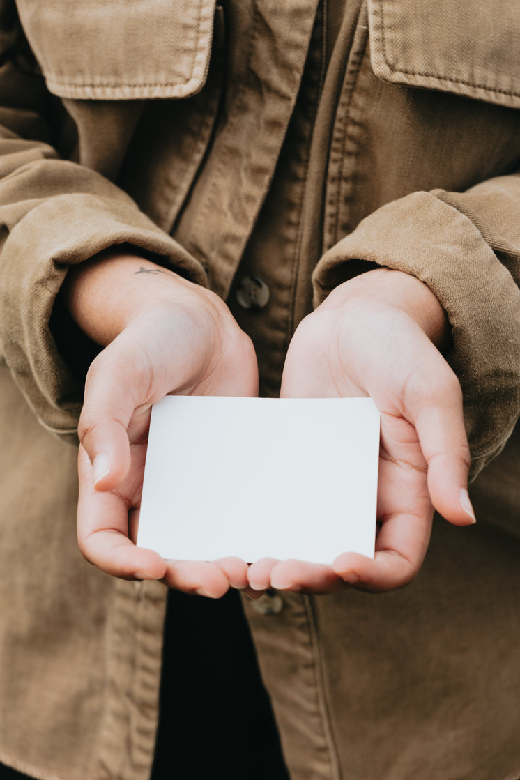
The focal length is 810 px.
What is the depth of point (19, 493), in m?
0.453
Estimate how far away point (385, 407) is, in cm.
33.6
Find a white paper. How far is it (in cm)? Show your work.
Location: (261, 479)
Endpoints: (144, 484), (376, 472)
Size in the image = sqrt((376 - 144)^2 + (484 - 472)^2) = 232 px
Real size ≈ 10.0 cm
Depth = focal length * real size / size in the image = 810 * 10.0 / 232 = 34.9 cm
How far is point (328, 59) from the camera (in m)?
0.407
